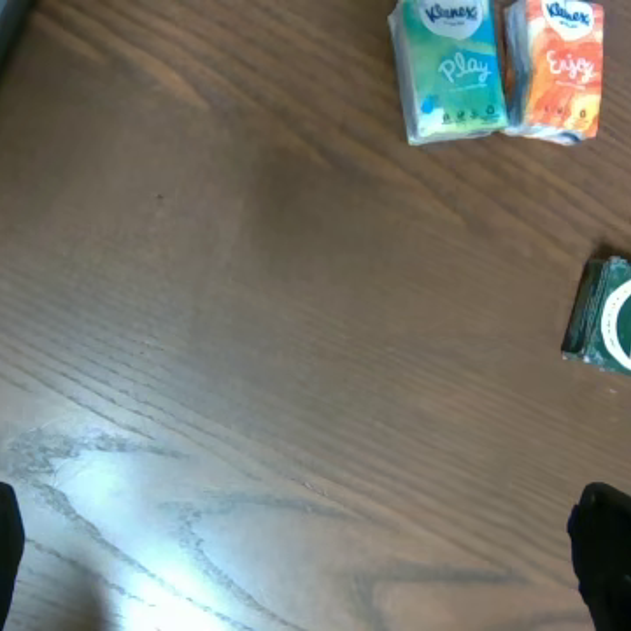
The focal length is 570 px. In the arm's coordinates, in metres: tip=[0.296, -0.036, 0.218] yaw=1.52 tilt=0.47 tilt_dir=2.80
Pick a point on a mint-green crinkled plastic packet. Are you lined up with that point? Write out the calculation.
Mint-green crinkled plastic packet: pixel (446, 37)
Spot straight below the gripper: (230, 371)
Gap right in the image ~ 0.109 m
Gap up in the image ~ 0.180 m
Image right, in the arm's axes = (cos(yaw), sin(yaw)) = (cos(1.52), sin(1.52)) = (0.051, 0.999)
Image up, in the arm's axes = (-sin(yaw), cos(yaw)) = (-0.999, 0.051)
Move = gap right * image right + gap up * image up = 0.109 * (0.051, 0.999) + 0.180 * (-0.999, 0.051) = (-0.174, 0.118) m
Target = tip + move = (0.296, -0.036) + (-0.174, 0.118) = (0.122, 0.082) m
Length of the move = sqrt((-0.174)**2 + 0.118**2) = 0.210 m
Lined up (within 0.02 m)? 0.210 >= 0.02, so no
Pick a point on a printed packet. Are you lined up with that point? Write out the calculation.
Printed packet: pixel (554, 27)
Spot straight below the gripper: (230, 371)
Gap right in the image ~ 0.169 m
Gap up in the image ~ 0.188 m
Image right, in the arm's axes = (cos(yaw), sin(yaw)) = (cos(1.52), sin(1.52)) = (0.051, 0.999)
Image up, in the arm's axes = (-sin(yaw), cos(yaw)) = (-0.999, 0.051)
Move = gap right * image right + gap up * image up = 0.169 * (0.051, 0.999) + 0.188 * (-0.999, 0.051) = (-0.179, 0.178) m
Target = tip + move = (0.296, -0.036) + (-0.179, 0.178) = (0.117, 0.142) m
Length of the move = sqrt((-0.179)**2 + 0.178**2) = 0.252 m
Lined up (within 0.02 m)? 0.252 >= 0.02, so no
